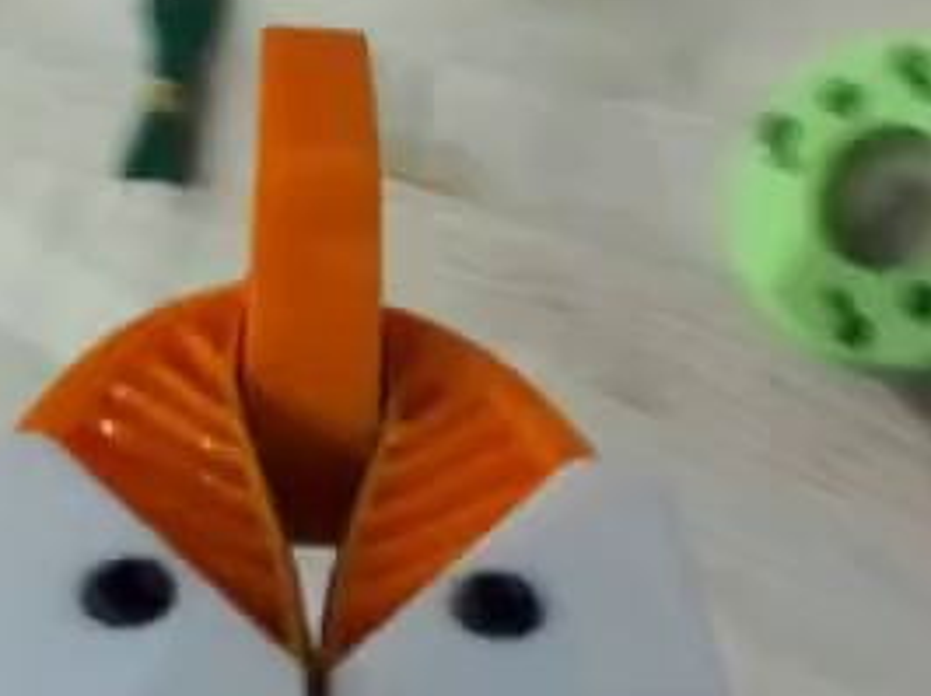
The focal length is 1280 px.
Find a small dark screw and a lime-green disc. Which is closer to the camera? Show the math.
Small dark screw: pixel (495, 599), depth ≈ 12.2 cm
Lime-green disc: pixel (922, 313), depth ≈ 32.1 cm
Depths: 12.2 < 32.1
Answer: small dark screw
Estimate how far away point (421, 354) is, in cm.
15.8
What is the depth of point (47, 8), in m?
0.707
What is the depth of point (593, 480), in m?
0.134
